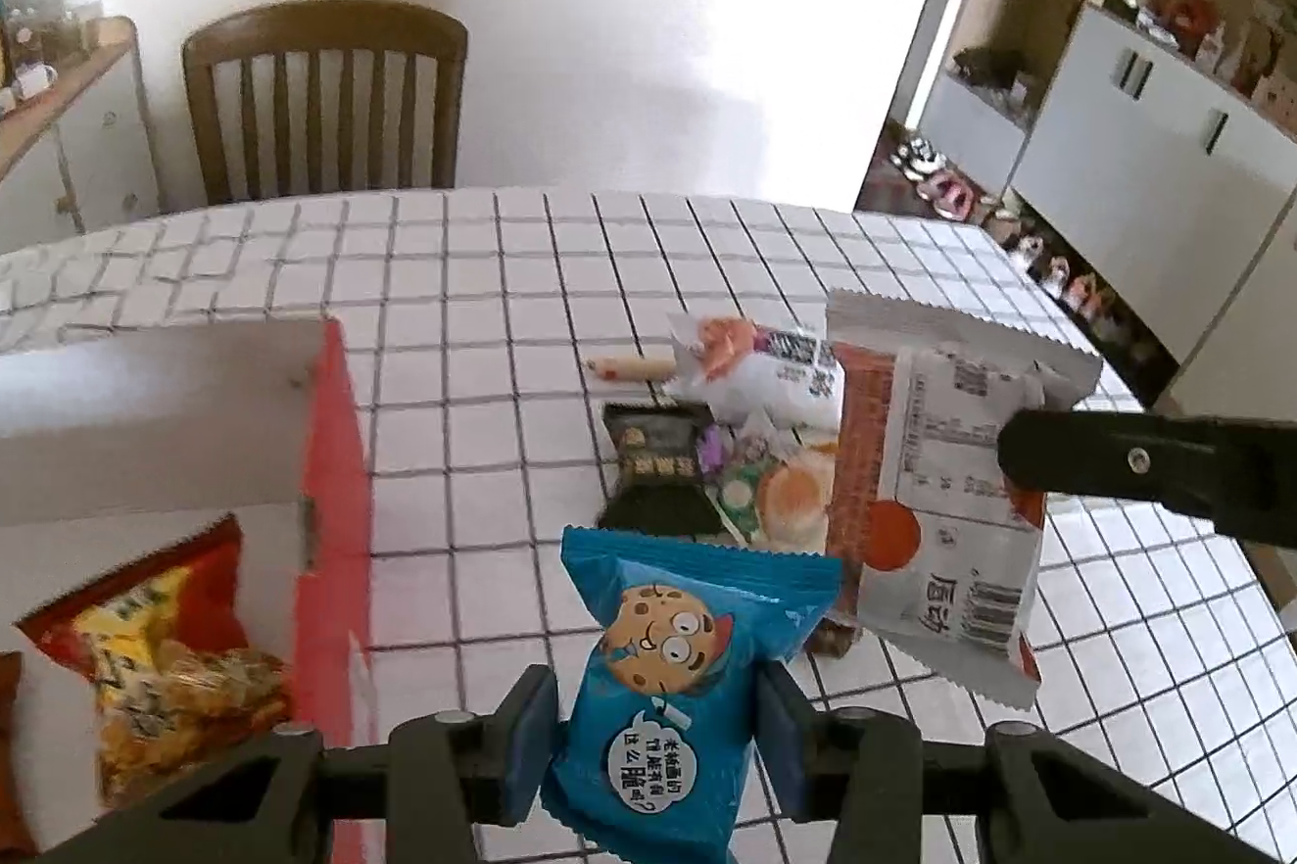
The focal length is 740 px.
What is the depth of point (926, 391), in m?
0.169
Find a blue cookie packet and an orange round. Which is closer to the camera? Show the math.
Blue cookie packet: at (648, 770), depth ≈ 11.7 cm
Orange round: at (893, 527), depth ≈ 18.0 cm
Compare the depths: 11.7 < 18.0
Closer to the camera: blue cookie packet
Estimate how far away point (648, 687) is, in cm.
12.5
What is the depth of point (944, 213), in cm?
228.5
